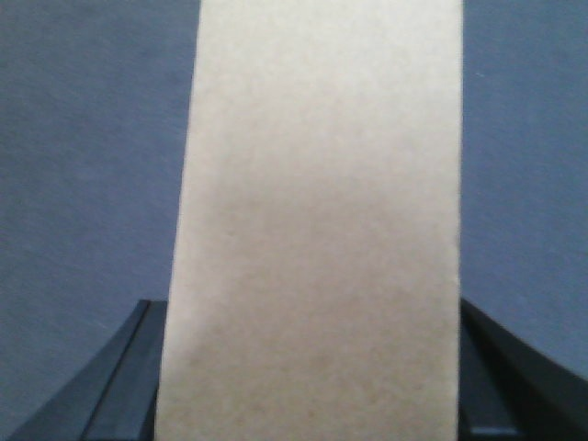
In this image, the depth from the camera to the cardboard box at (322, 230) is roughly 8 centimetres.
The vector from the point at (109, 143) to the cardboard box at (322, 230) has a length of 32 centimetres.
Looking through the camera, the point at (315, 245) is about 8 centimetres away.
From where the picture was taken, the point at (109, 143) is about 36 centimetres away.
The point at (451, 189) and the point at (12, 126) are 37 centimetres apart.
